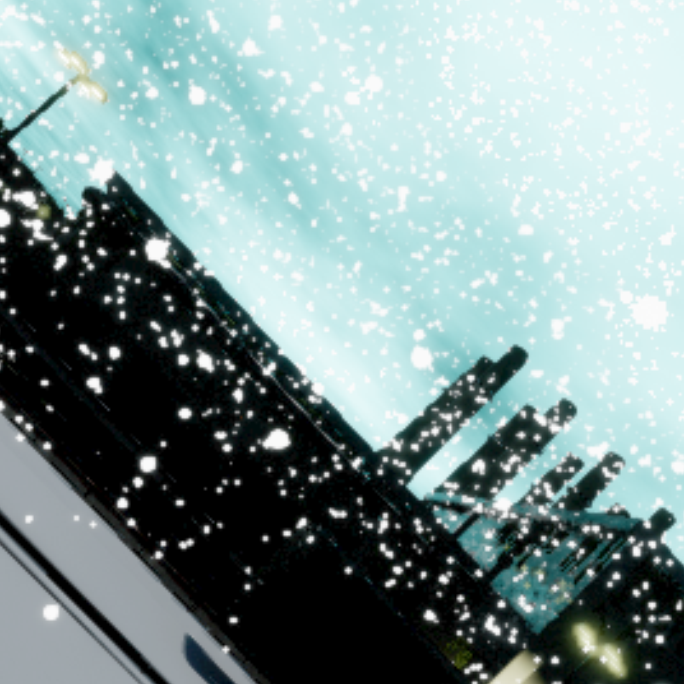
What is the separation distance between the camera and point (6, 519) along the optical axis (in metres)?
12.0

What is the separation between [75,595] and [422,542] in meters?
34.4

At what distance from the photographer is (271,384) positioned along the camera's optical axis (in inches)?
1742

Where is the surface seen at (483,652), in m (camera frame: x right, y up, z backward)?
(6.87, -15.42, -39.51)

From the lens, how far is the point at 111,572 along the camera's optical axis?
15.5m

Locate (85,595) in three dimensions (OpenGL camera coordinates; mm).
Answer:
(-4053, -4025, -12145)

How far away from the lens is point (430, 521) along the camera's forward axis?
149ft

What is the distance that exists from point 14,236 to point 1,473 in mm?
14954

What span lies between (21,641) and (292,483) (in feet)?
92.9

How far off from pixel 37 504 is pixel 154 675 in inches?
172

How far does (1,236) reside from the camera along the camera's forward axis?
24.8 meters

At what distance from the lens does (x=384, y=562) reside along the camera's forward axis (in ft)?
123

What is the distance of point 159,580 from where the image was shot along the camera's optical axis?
21.6 m

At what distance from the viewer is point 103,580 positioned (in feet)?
47.0

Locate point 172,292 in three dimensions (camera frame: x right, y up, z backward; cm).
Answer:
(-936, 249, -4422)

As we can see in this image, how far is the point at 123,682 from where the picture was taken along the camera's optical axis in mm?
11208
